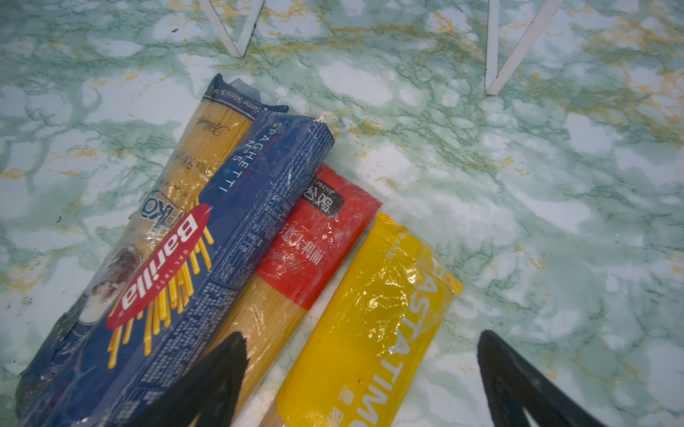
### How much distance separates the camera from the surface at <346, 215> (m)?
0.198 m

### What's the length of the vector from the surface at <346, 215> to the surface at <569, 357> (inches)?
8.1 in

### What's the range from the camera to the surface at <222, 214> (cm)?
16.3 cm

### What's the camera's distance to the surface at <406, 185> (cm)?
23.0 cm

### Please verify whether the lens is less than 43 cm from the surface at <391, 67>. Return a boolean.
true

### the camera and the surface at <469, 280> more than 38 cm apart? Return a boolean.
false

